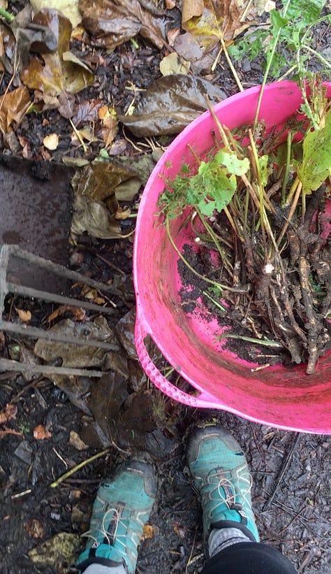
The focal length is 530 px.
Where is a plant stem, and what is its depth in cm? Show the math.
Pixel: (195, 271)
Edge pixels: (165, 226), (246, 292)
Apparent size = √((246 − 165)² + (292 − 226)²) = 104 px
Physical size ≈ 15.5 cm
Depth = focal length × physical size / apparent size = 530 × 15.5 / 104 = 79.0 cm
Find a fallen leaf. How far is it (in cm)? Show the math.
Pixel: (170, 105)
Edge pixels: (127, 126), (212, 85)
Apparent size = √((212 − 127)² + (126 − 85)²) = 94 px
Physical size ≈ 15.5 cm
Depth = focal length × physical size / apparent size = 530 × 15.5 / 94 = 87.4 cm
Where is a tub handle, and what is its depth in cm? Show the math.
Pixel: (162, 379)
Edge pixels: (135, 325), (198, 407)
Apparent size = √((198 − 135)² + (407 − 325)²) = 103 px
Physical size ≈ 12.7 cm
Depth = focal length × physical size / apparent size = 530 × 12.7 / 103 = 65.3 cm
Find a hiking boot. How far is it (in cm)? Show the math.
Pixel: (221, 481)
Edge pixels: (204, 426), (251, 540)
Apparent size = √((251 − 204)² + (540 − 426)²) = 123 px
Physical size ≈ 20.2 cm
Depth = focal length × physical size / apparent size = 530 × 20.2 / 123 = 87.0 cm
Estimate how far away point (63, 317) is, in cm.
85.8
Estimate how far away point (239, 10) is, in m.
0.899
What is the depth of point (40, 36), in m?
0.838
